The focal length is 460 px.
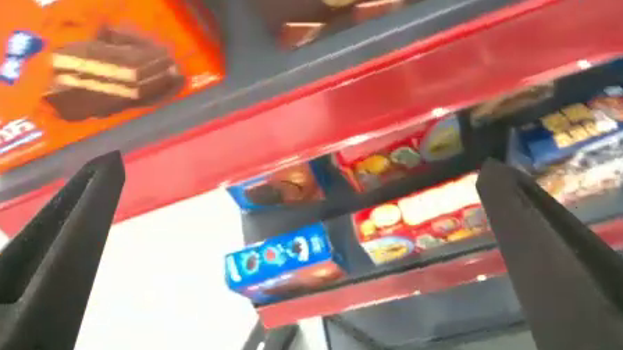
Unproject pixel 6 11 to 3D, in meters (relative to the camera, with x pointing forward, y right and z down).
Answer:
(0.179, -0.126, -0.068)

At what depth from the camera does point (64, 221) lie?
0.092 meters

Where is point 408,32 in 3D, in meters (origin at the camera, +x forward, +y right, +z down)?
(0.216, 0.043, -0.064)

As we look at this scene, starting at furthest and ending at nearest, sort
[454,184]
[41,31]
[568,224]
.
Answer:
1. [454,184]
2. [41,31]
3. [568,224]

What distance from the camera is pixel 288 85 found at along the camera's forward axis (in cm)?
22.7

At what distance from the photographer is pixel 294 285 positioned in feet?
1.853

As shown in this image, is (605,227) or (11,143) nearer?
(11,143)

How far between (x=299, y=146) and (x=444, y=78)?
7.7cm

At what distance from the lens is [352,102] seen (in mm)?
228

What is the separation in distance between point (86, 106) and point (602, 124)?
1.391ft

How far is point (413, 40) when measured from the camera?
215 mm

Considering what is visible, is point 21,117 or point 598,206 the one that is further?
point 598,206

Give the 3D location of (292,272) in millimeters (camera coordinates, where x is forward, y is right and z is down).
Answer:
(530, -22, 115)

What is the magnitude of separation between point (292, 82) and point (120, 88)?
88 mm

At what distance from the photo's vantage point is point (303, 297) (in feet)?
1.932

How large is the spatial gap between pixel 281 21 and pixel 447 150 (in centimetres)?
42.7

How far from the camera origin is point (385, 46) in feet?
0.713

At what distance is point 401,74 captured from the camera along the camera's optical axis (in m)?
0.220

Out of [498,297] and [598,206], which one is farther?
[498,297]

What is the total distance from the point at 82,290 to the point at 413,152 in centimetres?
52.2

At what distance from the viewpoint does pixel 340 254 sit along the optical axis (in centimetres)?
59.5

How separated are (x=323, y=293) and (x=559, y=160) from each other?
0.304m

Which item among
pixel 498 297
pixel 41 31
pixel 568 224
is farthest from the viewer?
pixel 498 297
